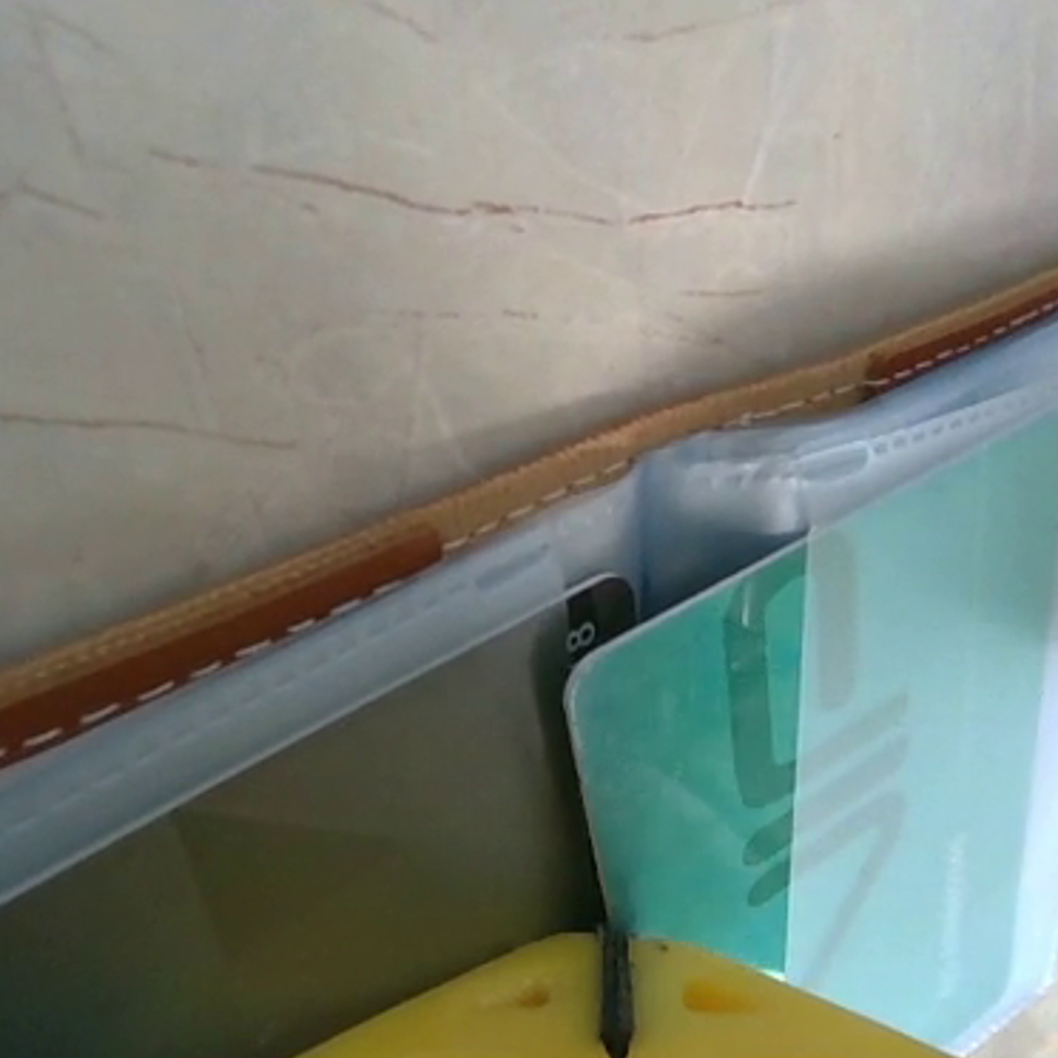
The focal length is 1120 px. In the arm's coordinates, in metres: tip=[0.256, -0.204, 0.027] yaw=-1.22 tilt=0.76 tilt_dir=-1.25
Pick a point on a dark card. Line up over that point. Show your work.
Dark card: at (595, 621)
Spot straight below the gripper: (530, 930)
Offset right in the image ≈ 0.000 m
Offset up in the image ≈ 0.035 m
Image right, in the arm's axes = (cos(yaw), sin(yaw)) = (cos(-1.22), sin(-1.22)) = (0.344, -0.939)
Image up, in the arm's axes = (-sin(yaw), cos(yaw)) = (0.939, 0.344)
Move = offset right × image right + offset up × image up = 0.000 × (0.344, -0.939) + 0.035 × (0.939, 0.344) = (0.033, 0.012) m
New position = tip + move = (0.256, -0.204) + (0.033, 0.012) = (0.289, -0.192) m
Distance to move = √(0.033² + 0.012²) = 0.035 m
Lined up before the move (within 0.02 m)? 0.035 ≥ 0.02, so no
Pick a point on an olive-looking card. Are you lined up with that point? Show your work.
Olive-looking card: at (146, 976)
Spot straight below the gripper: (530, 930)
Offset right in the image ≈ -0.035 m
Offset up in the image ≈ 0.024 m, after correcting for the viewing angle (in raw pixels, the point is below the landing spot)
Image right, in the arm's axes = (cos(yaw), sin(yaw)) = (cos(-1.22), sin(-1.22)) = (0.344, -0.939)
Image up, in the arm's axes = (-sin(yaw), cos(yaw)) = (0.939, 0.344)
Move = offset right × image right + offset up × image up = -0.035 × (0.344, -0.939) + 0.024 × (0.939, 0.344) = (0.010, 0.041) m
New position = tip + move = (0.256, -0.204) + (0.010, 0.041) = (0.266, -0.163) m
Distance to move = √(0.010² + 0.041²) = 0.042 m
Lined up (within 0.02 m)? 0.042 ≥ 0.02, so no
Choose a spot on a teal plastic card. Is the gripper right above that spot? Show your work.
Teal plastic card: at (914, 664)
Spot straight below the gripper: (530, 930)
Offset right in the image ≈ 0.030 m
Offset up in the image ≈ 0.022 m
Image right, in the arm's axes = (cos(yaw), sin(yaw)) = (cos(-1.22), sin(-1.22)) = (0.344, -0.939)
Image up, in the arm's axes = (-sin(yaw), cos(yaw)) = (0.939, 0.344)
Move = offset right × image right + offset up × image up = 0.030 × (0.344, -0.939) + 0.022 × (0.939, 0.344) = (0.031, -0.021) m
New position = tip + move = (0.256, -0.204) + (0.031, -0.021) = (0.287, -0.225) m
Distance to move = √(0.031² + (-0.021)²) = 0.037 m
Lined up (within 0.02 m)? 0.037 ≥ 0.02, so no
